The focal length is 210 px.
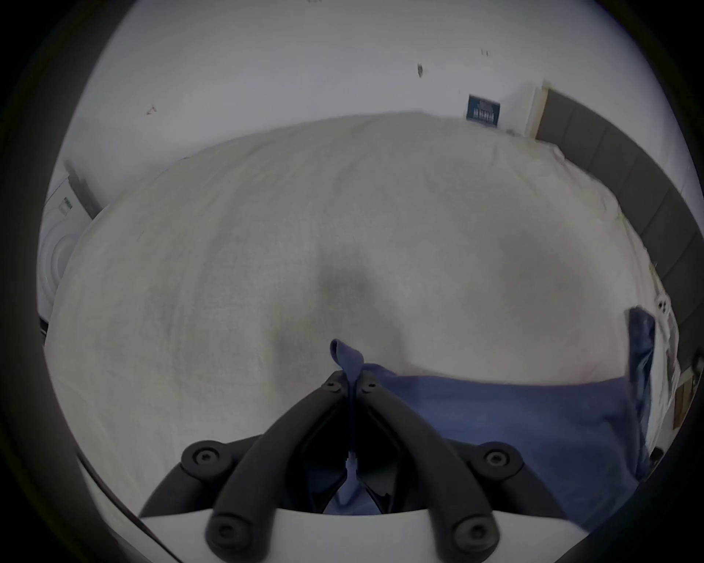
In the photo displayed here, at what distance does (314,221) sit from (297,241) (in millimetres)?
31

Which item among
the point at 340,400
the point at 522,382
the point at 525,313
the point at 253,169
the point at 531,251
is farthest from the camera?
the point at 253,169

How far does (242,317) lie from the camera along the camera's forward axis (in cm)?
15.3

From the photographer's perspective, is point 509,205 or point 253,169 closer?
point 509,205

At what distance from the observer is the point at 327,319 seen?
0.500 ft

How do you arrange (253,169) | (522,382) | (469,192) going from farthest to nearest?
(253,169)
(469,192)
(522,382)

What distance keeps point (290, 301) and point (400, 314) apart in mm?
87

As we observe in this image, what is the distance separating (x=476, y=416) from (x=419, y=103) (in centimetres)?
87.7

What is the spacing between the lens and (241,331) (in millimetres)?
147

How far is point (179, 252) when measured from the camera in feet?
0.65

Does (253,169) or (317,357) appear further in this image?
(253,169)

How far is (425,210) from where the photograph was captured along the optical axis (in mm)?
219

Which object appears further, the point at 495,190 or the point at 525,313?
the point at 495,190

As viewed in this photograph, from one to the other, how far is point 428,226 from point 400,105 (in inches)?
26.62

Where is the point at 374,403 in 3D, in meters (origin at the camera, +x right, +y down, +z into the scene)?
(0.009, 0.050, 0.076)

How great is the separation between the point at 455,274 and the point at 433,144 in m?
0.33

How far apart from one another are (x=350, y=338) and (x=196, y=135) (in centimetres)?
88.3

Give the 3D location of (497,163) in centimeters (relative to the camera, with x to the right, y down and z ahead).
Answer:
(29.8, -24.5, 31.3)

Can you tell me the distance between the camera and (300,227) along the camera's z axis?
0.21 meters

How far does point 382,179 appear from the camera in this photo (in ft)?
0.84

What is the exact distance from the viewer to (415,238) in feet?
0.64

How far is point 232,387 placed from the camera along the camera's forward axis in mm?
123

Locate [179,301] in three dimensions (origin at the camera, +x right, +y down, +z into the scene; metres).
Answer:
(-0.173, 0.020, 0.160)
